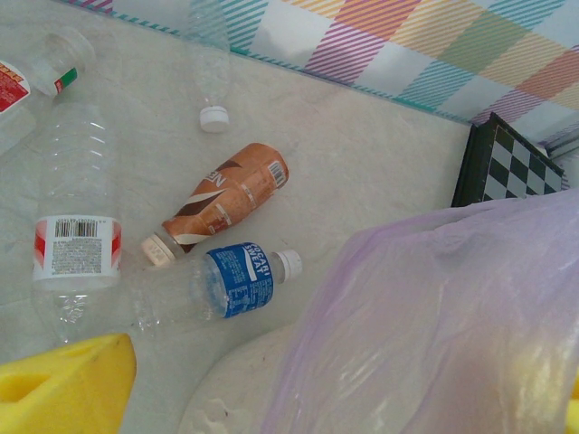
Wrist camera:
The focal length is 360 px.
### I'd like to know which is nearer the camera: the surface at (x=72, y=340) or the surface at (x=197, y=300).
the surface at (x=72, y=340)

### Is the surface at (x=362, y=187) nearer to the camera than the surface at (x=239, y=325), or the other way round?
the surface at (x=239, y=325)

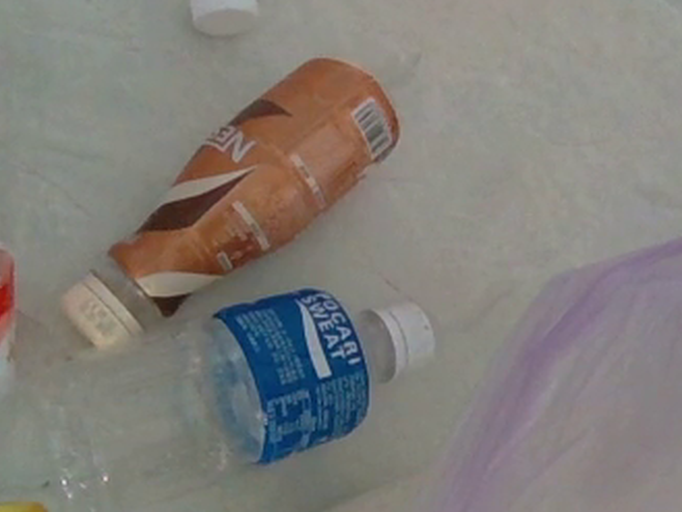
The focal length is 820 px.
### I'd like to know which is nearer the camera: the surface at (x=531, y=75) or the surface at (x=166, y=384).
the surface at (x=166, y=384)

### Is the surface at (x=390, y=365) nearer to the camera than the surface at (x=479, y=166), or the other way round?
the surface at (x=390, y=365)

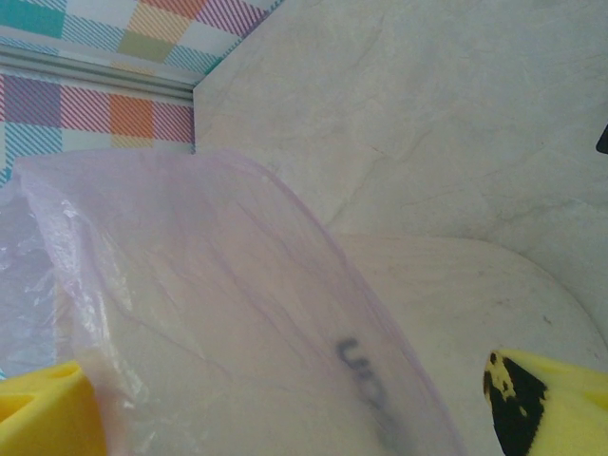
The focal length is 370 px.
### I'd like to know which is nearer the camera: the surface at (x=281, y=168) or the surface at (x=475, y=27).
the surface at (x=475, y=27)

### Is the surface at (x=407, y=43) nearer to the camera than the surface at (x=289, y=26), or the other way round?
the surface at (x=407, y=43)

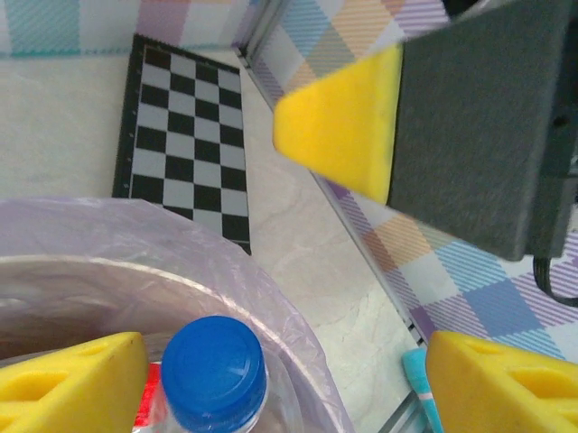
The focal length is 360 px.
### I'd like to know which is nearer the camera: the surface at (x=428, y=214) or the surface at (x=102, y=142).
the surface at (x=428, y=214)

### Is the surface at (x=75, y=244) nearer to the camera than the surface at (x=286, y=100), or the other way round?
the surface at (x=286, y=100)

